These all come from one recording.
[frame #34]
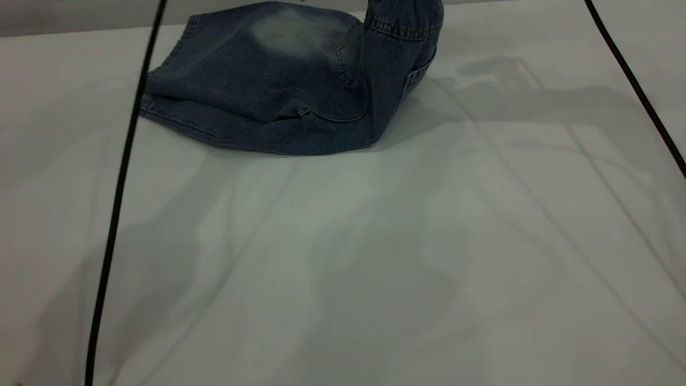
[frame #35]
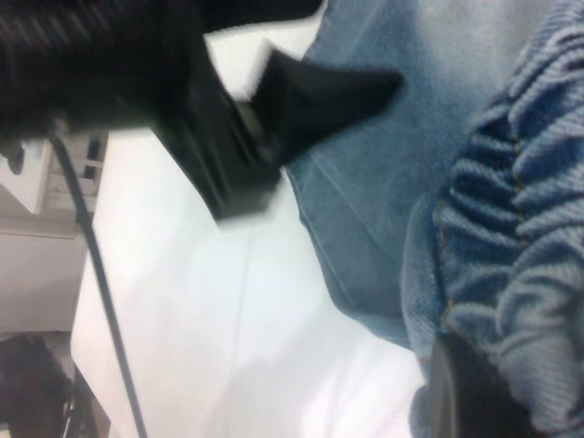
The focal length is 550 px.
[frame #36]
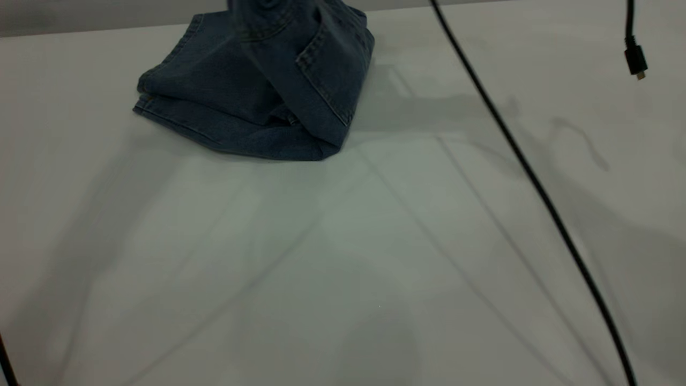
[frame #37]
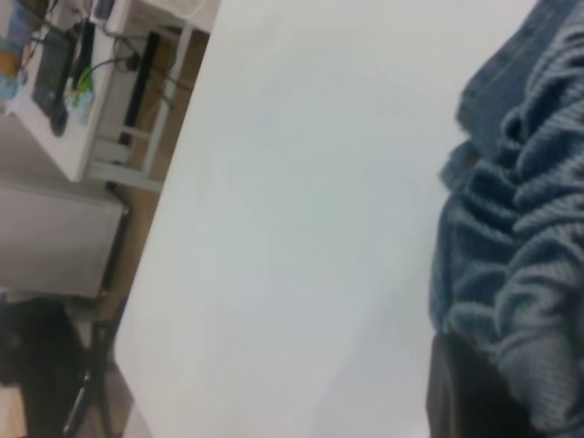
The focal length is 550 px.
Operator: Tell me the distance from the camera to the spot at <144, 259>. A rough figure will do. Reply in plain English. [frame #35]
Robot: Its depth is about 67 cm.
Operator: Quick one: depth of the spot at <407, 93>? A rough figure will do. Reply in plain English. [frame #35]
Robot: Its depth is about 33 cm.
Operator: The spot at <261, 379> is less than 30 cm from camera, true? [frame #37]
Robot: no
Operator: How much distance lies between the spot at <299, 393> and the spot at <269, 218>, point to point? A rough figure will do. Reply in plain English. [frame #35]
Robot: Roughly 15 cm in a straight line.
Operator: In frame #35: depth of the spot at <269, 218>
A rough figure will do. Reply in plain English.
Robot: 48 cm or so.
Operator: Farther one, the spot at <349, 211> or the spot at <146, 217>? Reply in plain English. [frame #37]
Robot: The spot at <146, 217>, it's more distant.
